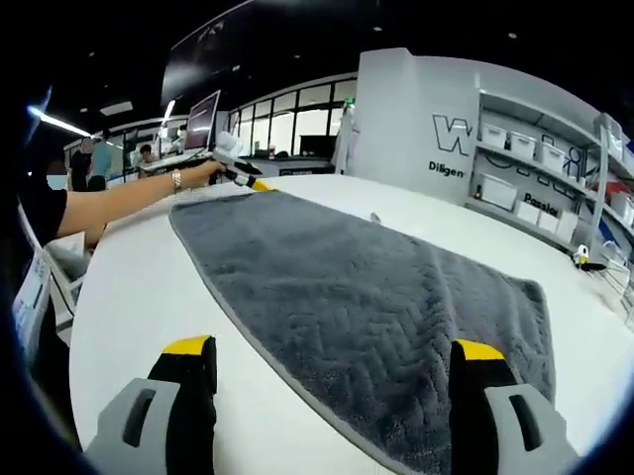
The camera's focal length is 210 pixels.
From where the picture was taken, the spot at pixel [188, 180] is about 0.422 metres away.
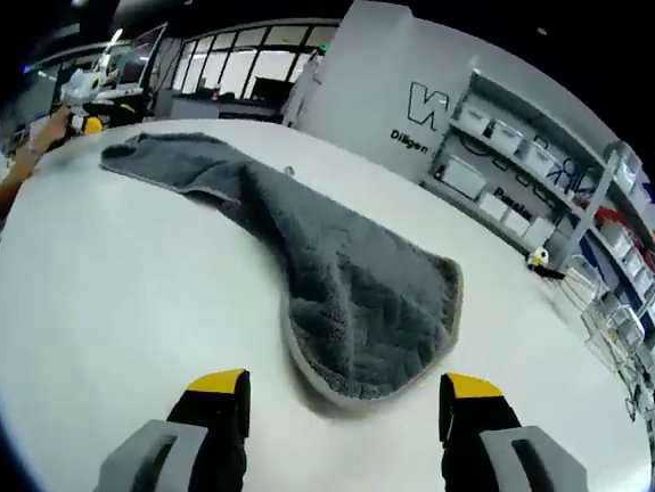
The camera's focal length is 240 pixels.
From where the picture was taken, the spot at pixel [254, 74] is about 3.606 metres away.
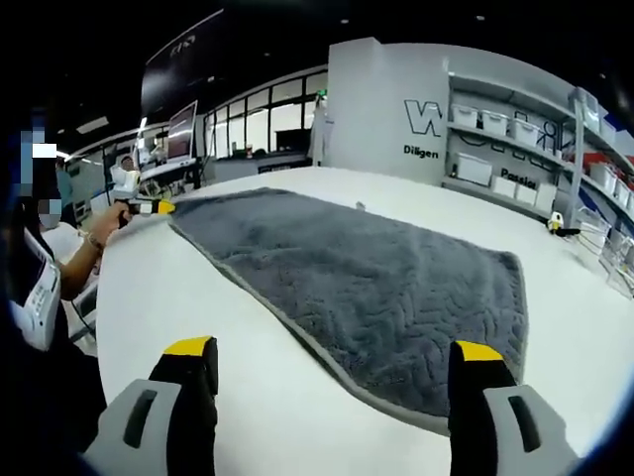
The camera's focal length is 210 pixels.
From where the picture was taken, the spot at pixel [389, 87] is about 2.085 metres away.
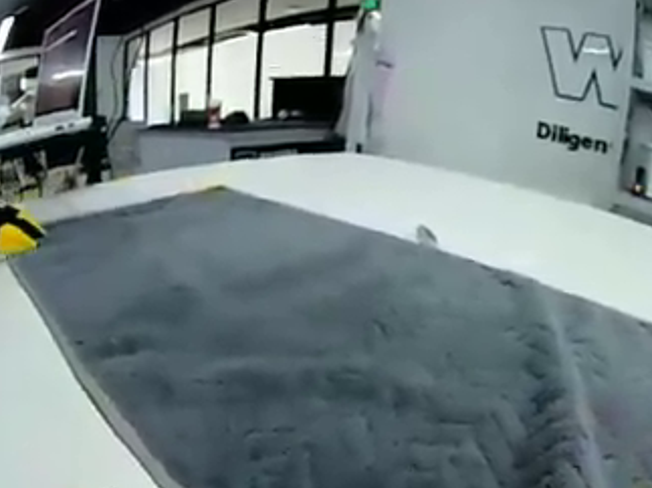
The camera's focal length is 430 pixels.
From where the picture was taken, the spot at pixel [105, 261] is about 0.353 metres away.
